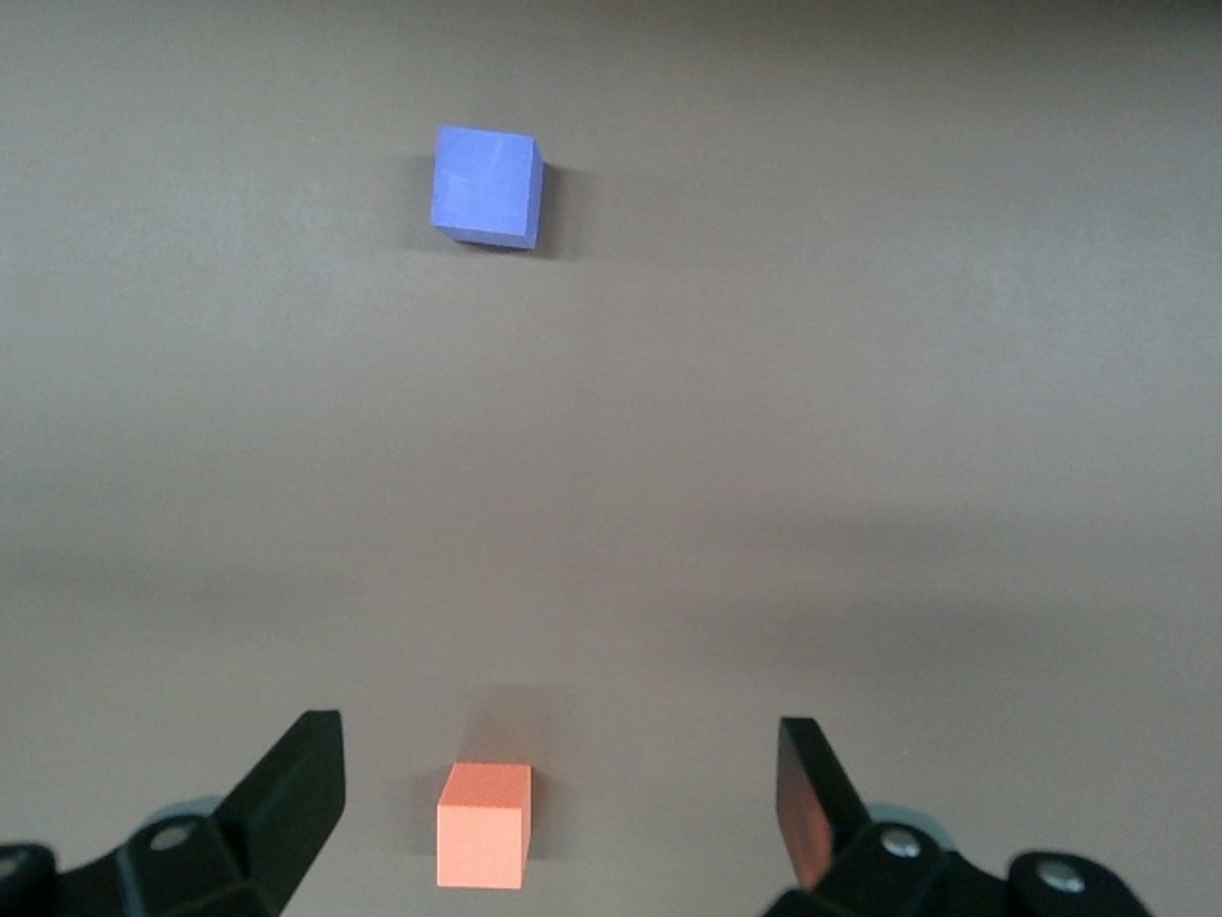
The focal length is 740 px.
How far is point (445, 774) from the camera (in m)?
0.58
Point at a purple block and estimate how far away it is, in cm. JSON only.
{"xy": [485, 188], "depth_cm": 46.0}
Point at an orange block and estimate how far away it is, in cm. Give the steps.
Location: (485, 826)
Endpoints: (436, 826), (529, 826)
Span in pixels = 529 - 436 = 93 px
Physical span: about 6.7 cm
Depth = focal length * physical span / span in pixels = 740 * 6.7 / 93 = 53.3 cm
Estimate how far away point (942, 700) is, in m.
0.57
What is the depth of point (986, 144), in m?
0.51
